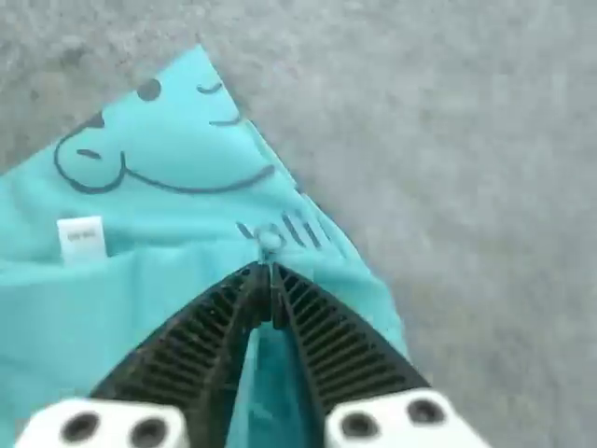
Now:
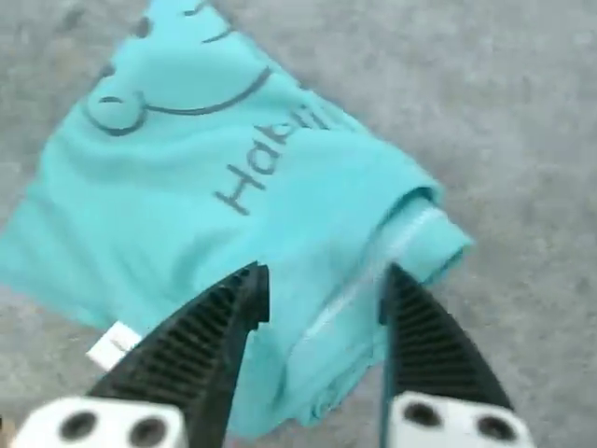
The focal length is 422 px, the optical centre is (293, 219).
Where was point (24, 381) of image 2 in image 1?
out of view
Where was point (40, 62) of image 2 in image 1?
[20, 90]
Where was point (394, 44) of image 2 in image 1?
[398, 173]
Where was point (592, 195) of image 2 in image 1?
[552, 361]
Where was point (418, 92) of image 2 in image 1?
[411, 224]
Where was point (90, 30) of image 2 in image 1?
[89, 73]
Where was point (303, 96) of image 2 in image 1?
[299, 201]
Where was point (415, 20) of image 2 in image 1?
[422, 156]
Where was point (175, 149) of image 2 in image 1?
[151, 224]
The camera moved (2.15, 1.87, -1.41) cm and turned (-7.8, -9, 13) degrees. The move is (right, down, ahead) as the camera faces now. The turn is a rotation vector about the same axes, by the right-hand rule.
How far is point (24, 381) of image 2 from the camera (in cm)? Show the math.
Same point in image 1: out of view, so can't triangulate
Depth by eye ≈ 21.9 cm
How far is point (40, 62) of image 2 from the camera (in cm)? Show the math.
Same point in image 1: (20, 90)
Lens distortion: small
With the camera's turn undone = (20, 90) rotated by (7.8, 9, -13) degrees = (71, 95)
Disparity in y = 95 - 62 = 33 px
Pixels from centre = 95 - 219 = -124 px
Depth = (focal length × move down - pixels from centre × move ahead) / disparity = (422 × 1.87 - (-124) × (-1.41)) / 33 = (789.14 - 174.84) / 33 = 614.3 / 33 = 18.6 cm
